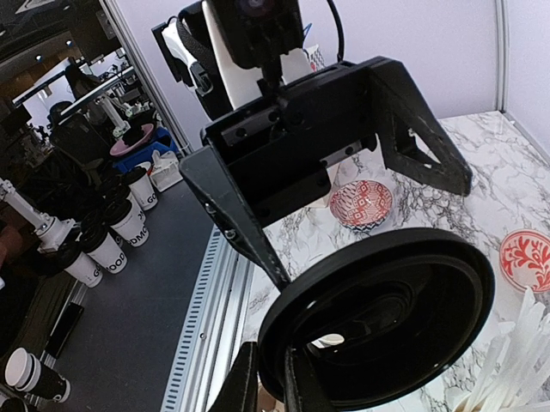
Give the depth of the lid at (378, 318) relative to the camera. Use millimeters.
107 millimeters
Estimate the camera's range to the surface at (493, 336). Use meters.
0.311 meters
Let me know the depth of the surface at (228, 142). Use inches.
6.3 inches
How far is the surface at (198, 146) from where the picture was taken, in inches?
37.4 inches
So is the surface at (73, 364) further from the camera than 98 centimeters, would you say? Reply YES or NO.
NO
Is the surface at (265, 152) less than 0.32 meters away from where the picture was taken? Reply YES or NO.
YES
